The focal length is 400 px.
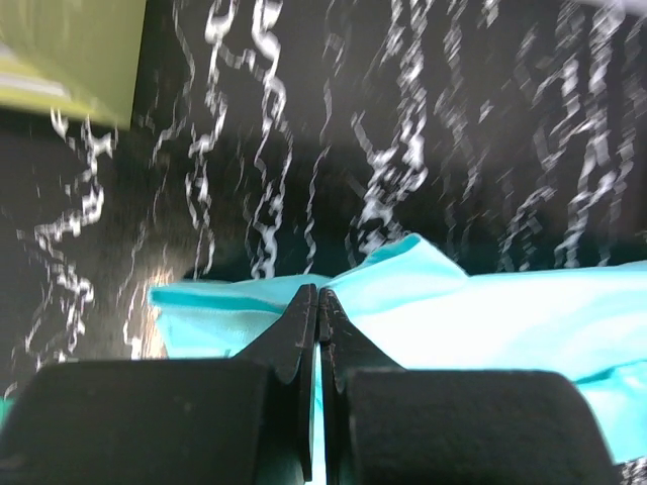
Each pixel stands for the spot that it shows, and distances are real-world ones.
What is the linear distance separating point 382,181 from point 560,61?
0.752 ft

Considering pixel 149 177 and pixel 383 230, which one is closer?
pixel 149 177

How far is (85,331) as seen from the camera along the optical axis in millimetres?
333

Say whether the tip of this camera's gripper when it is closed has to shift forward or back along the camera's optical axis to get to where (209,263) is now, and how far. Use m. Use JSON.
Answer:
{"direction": "forward", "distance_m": 0.200}

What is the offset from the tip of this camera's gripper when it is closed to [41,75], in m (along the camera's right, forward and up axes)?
(-0.154, 0.065, 0.113)

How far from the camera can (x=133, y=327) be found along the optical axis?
0.34 metres

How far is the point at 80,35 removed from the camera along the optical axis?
0.746 feet

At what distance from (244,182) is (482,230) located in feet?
0.78

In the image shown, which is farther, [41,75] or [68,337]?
[68,337]

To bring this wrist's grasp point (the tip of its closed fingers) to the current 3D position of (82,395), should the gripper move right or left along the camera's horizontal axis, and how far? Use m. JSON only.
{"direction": "left", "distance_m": 0.018}

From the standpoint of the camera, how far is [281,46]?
0.35 m

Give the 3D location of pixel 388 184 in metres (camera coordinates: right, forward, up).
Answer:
(0.060, 0.375, 0.059)

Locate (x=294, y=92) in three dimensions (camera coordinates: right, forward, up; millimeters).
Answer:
(-27, 354, 138)

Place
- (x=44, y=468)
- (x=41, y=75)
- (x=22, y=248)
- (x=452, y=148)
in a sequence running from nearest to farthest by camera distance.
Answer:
(x=44, y=468) → (x=41, y=75) → (x=22, y=248) → (x=452, y=148)

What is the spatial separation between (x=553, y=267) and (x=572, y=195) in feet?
0.26

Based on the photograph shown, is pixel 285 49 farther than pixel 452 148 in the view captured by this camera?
No

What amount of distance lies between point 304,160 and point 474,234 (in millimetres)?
185

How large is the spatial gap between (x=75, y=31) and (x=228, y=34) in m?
0.15

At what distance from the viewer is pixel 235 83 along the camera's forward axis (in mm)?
344

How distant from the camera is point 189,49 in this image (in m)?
0.34

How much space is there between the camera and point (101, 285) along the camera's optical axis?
0.33m

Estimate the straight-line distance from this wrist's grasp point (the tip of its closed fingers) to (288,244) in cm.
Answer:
21.5

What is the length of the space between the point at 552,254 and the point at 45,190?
481mm

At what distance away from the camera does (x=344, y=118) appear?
1.192ft

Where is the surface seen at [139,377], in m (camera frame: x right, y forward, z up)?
(-0.016, 0.033, -0.011)

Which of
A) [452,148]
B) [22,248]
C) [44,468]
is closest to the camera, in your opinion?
[44,468]

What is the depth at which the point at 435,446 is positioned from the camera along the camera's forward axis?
3.0cm
